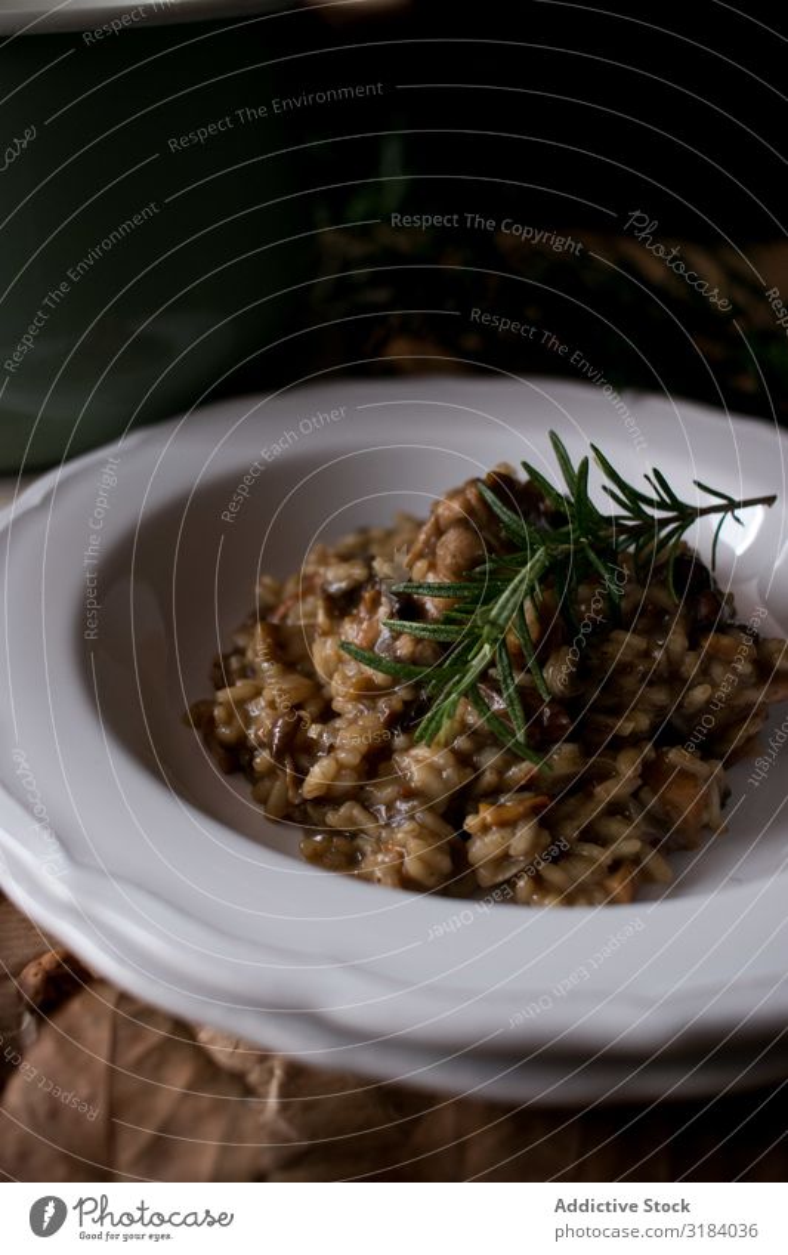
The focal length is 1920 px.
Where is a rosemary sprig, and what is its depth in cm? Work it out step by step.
Position in the image: (528, 583)
Opposite edges: (416, 733), (700, 482)
Apparent size = sqrt((700 - 416)^2 + (733 - 482)^2) = 379 px
Real size: about 7.5 cm
Depth = focal length * real size / apparent size = 1920 * 7.5 / 379 = 38.0 cm
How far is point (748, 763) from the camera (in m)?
0.409
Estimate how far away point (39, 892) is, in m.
0.343
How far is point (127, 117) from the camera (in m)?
0.430
